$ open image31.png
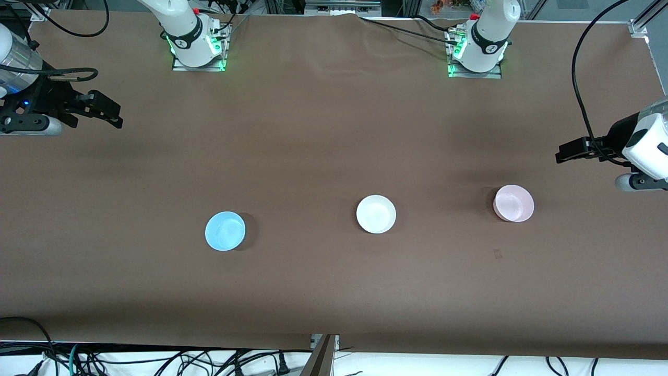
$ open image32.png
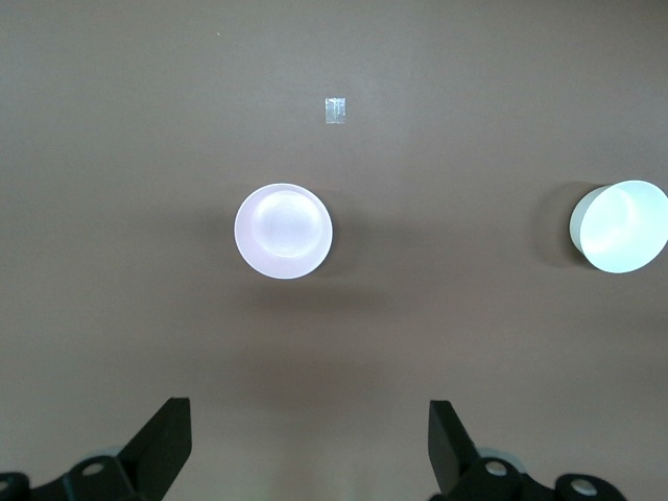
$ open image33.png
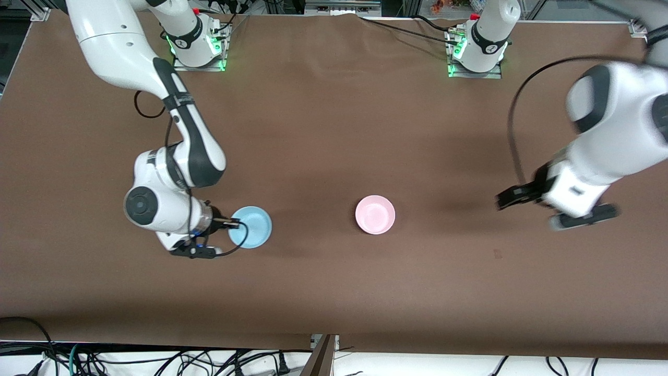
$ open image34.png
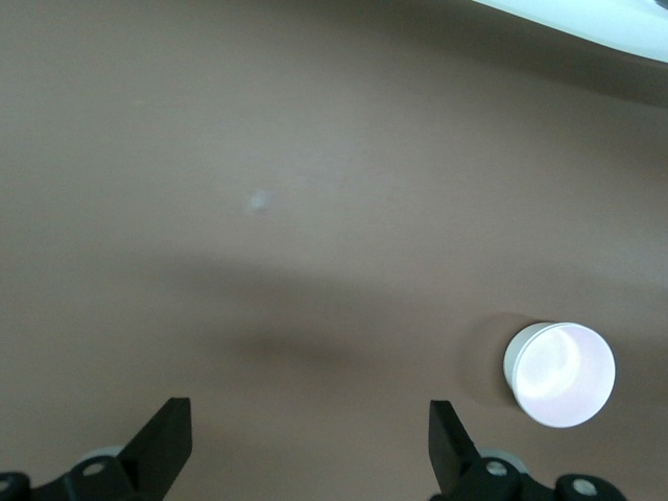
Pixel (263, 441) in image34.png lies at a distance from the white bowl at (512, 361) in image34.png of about 0.311 metres.
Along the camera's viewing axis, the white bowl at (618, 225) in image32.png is 0.546 metres out.
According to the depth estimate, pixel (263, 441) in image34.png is 0.481 metres from the camera.
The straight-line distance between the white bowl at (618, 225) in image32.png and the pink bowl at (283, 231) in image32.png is 0.454 metres.
